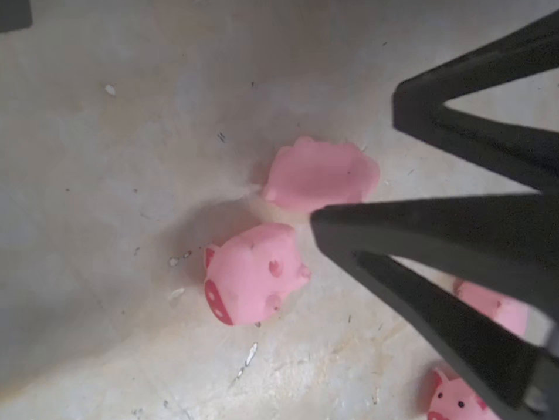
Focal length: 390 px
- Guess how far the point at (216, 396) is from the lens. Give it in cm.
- Close to 15.8 cm.
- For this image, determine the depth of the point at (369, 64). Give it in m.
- Roughly 0.204 m from the viewpoint.
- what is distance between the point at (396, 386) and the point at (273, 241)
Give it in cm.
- About 11.9 cm, straight-line.
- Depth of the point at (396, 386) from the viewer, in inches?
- The camera is 8.3 in from the point at (396, 386).
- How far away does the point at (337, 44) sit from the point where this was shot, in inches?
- Approximately 7.7 in.
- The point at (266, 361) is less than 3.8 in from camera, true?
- No.
